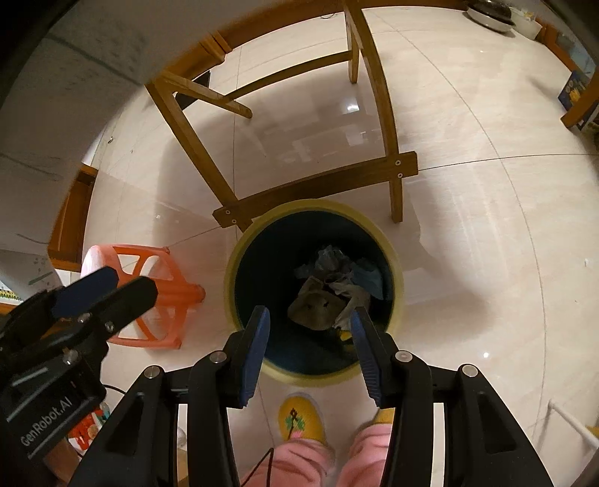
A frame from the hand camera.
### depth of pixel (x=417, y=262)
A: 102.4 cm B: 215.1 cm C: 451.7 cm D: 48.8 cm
D

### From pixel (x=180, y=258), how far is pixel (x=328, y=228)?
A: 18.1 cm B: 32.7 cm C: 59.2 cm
C

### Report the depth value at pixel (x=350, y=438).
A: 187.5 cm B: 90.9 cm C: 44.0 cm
C

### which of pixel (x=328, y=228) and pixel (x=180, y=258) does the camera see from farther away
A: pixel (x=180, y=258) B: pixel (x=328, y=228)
A

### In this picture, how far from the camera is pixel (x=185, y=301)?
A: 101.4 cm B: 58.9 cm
B

